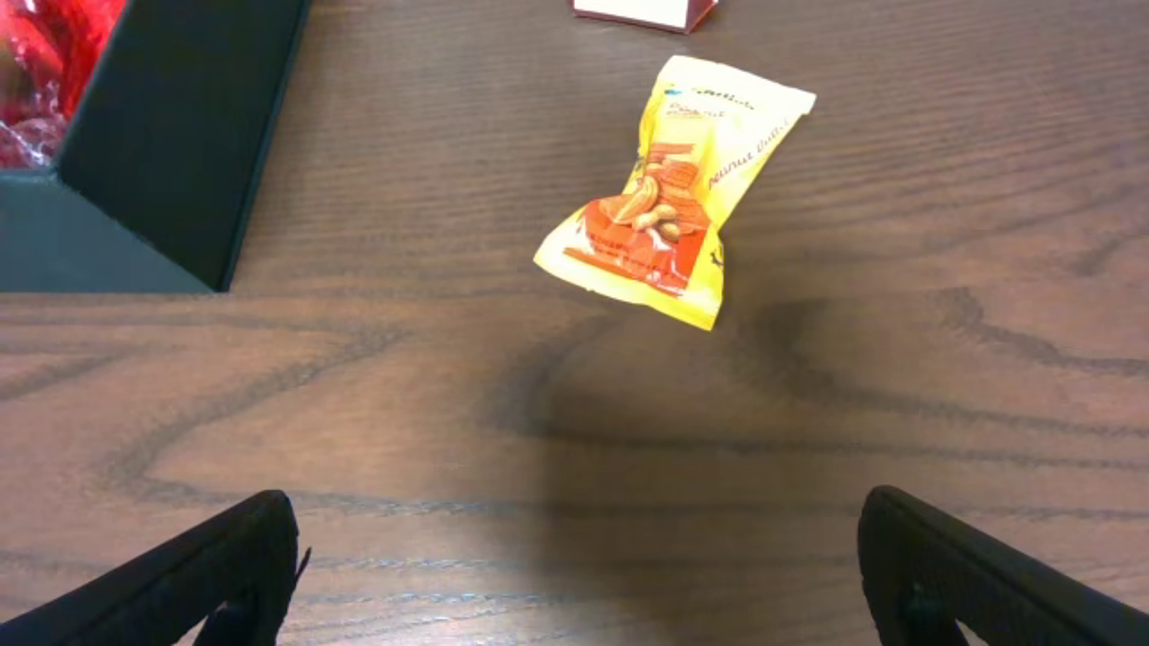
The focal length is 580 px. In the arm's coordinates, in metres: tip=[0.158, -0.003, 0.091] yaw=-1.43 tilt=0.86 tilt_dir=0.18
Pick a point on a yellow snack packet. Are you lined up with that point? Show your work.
Yellow snack packet: pixel (636, 244)
Going straight down, the gripper lands at: (585, 559)
Gap right in the picture ~ 0.019 m
Gap up in the picture ~ 0.096 m
Picture right, in the arm's axes = (cos(yaw), sin(yaw)) = (cos(-1.43), sin(-1.43)) = (0.140, -0.990)
Picture up, in the arm's axes = (-sin(yaw), cos(yaw)) = (0.990, 0.140)
Move = gap right * picture right + gap up * picture up = 0.019 * (0.140, -0.990) + 0.096 * (0.990, 0.140) = (0.098, -0.005) m
Goal = tip + move = (0.158, -0.003) + (0.098, -0.005) = (0.256, -0.008) m
Length of the move = sqrt(0.098**2 + (-0.005)**2) = 0.098 m
Lined up (within 0.02 m)? 0.098 >= 0.02, so no
